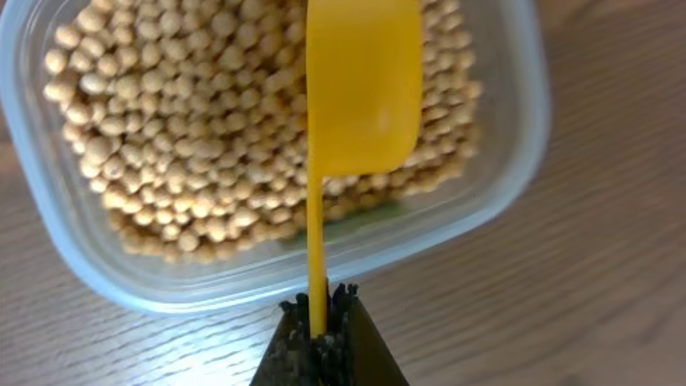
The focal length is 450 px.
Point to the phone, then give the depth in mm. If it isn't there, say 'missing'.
missing

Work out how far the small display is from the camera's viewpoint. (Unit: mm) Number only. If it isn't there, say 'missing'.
missing

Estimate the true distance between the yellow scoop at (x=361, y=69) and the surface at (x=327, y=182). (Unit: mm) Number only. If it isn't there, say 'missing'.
58

